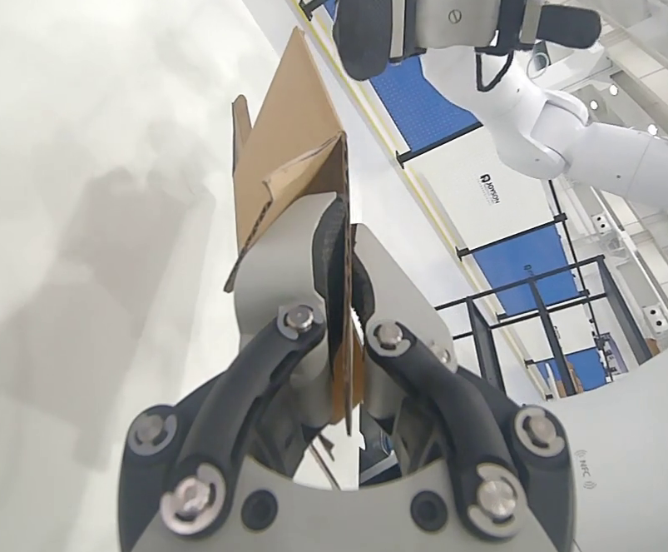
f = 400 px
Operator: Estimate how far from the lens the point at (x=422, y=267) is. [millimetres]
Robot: The camera is 3037 mm from the point at (x=422, y=267).
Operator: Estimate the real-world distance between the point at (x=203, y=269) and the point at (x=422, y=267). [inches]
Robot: About 111.6 in apart.
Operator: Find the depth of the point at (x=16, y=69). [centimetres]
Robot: 21.7 cm, roughly.
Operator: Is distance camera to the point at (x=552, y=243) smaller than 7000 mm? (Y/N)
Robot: Y.
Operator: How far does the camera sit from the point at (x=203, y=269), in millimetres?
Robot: I'd say 311 mm.
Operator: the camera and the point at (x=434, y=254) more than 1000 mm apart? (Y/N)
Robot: Y.
